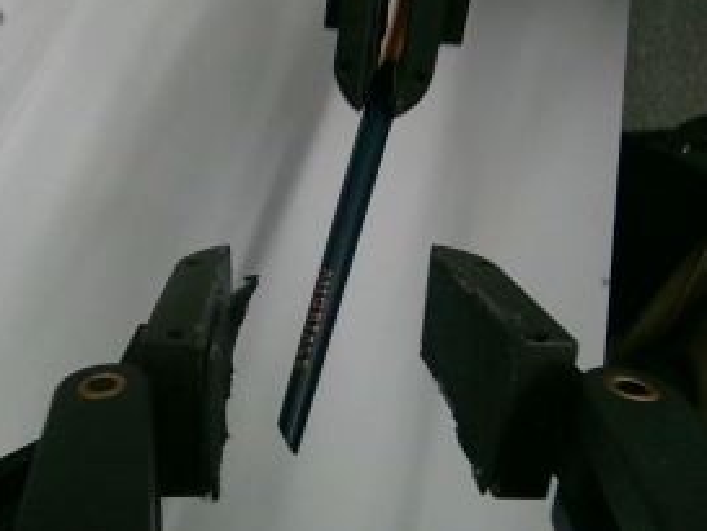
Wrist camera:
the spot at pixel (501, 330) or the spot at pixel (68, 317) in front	the spot at pixel (501, 330)
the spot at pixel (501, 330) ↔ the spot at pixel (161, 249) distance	17.9 centimeters
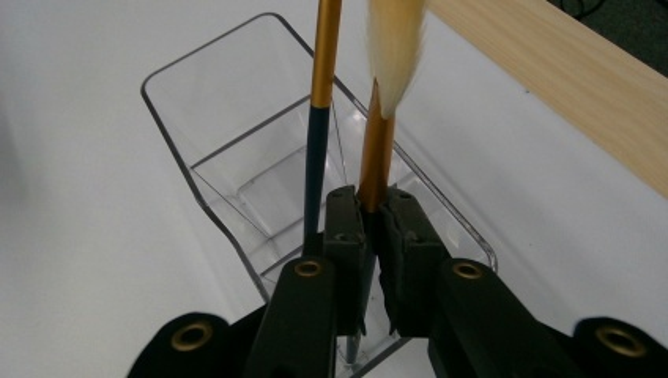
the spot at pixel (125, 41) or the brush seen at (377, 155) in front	the brush seen at (377, 155)
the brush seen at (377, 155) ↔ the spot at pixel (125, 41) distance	30.7 centimeters
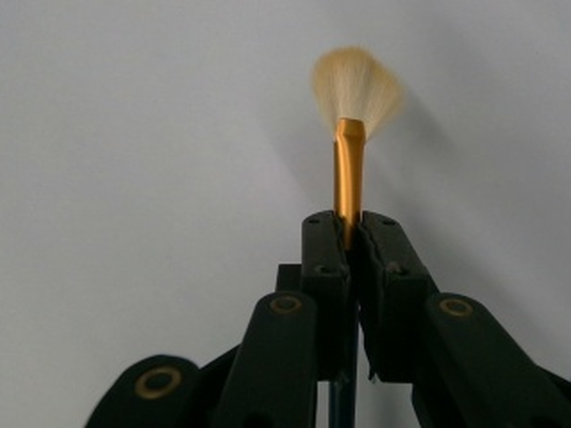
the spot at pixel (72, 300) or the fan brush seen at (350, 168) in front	the fan brush seen at (350, 168)
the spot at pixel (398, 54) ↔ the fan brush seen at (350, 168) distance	7.3 centimeters
